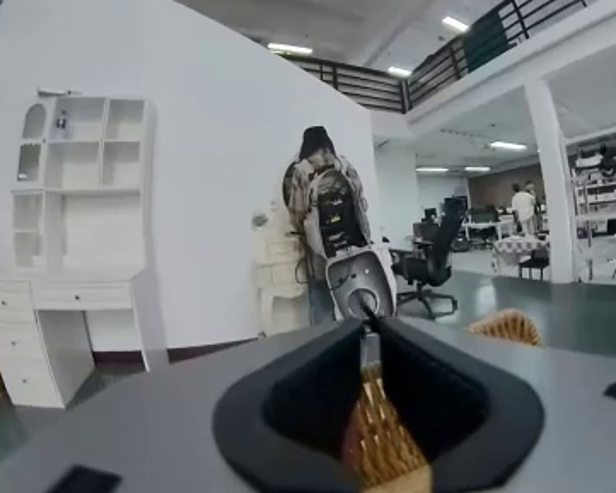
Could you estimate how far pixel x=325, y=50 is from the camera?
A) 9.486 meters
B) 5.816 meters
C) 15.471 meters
B)

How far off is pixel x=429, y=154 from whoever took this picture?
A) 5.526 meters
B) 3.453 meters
A)

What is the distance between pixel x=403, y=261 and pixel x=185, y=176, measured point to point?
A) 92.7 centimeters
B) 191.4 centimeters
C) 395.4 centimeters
B)

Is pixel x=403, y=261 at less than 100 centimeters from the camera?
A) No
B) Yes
A)

